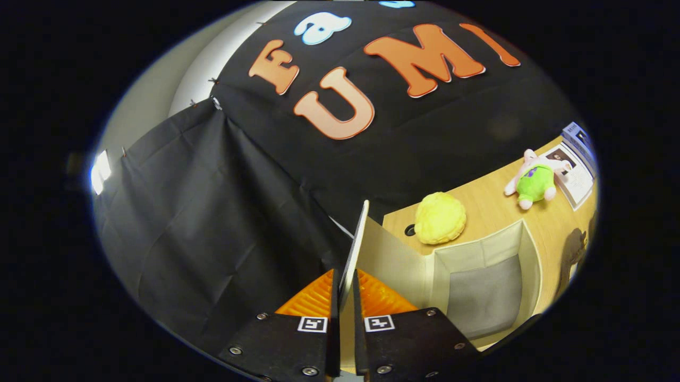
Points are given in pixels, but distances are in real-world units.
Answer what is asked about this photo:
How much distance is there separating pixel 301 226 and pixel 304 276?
309 mm

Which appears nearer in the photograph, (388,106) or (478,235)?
(478,235)

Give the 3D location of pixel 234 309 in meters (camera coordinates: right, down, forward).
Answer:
(-0.519, 0.599, 0.519)

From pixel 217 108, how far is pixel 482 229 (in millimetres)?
1460

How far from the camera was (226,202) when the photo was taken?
693mm

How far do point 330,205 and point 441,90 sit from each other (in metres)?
0.904

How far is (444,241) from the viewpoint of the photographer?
455 mm

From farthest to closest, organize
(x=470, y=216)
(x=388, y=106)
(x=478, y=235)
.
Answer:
(x=388, y=106)
(x=470, y=216)
(x=478, y=235)

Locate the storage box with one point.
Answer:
[531, 260]

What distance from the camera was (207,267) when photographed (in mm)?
550

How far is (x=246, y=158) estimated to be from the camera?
817mm

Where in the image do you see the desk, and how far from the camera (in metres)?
(494, 209), 0.401 metres

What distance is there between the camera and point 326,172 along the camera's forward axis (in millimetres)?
887

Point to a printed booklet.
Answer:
(576, 178)

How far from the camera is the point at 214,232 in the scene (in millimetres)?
623

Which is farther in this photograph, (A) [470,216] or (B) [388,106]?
(B) [388,106]

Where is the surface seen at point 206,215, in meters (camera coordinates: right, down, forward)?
(-0.642, 0.095, 0.622)

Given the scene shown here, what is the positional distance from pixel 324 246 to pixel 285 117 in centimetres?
79.2

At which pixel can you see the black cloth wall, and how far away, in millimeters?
[223,201], 685 millimeters

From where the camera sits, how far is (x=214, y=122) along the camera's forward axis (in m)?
0.717

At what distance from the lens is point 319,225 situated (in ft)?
3.089

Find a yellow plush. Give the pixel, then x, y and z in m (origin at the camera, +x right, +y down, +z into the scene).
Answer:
(440, 218), at (0.271, 0.066, 0.439)
